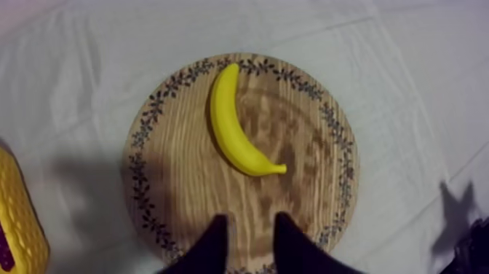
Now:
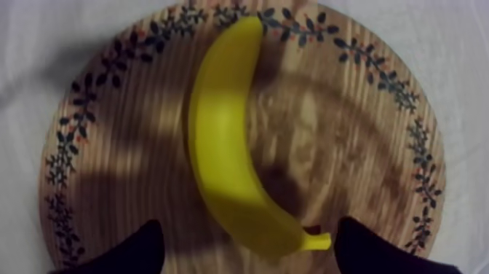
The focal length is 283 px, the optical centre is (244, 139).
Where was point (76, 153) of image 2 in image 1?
[151, 130]
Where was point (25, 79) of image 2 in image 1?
[114, 94]
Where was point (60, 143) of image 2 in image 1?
[141, 125]
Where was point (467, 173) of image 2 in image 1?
[390, 137]
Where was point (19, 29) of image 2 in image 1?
[109, 66]
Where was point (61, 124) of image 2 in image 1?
[143, 115]
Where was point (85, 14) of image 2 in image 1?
[153, 61]
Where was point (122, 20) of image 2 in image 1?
[175, 64]
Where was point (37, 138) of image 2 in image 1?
[121, 126]
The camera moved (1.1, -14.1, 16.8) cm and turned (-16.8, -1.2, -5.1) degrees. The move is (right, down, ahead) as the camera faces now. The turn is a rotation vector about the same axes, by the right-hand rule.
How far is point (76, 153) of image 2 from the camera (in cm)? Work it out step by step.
Match in image 1: (151, 130)
Lens distortion: too large to triangulate
Estimated depth ≈ 18.5 cm
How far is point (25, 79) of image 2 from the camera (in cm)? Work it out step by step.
Match in image 1: (114, 94)
Lens distortion: too large to triangulate
Estimated depth ≈ 18.0 cm
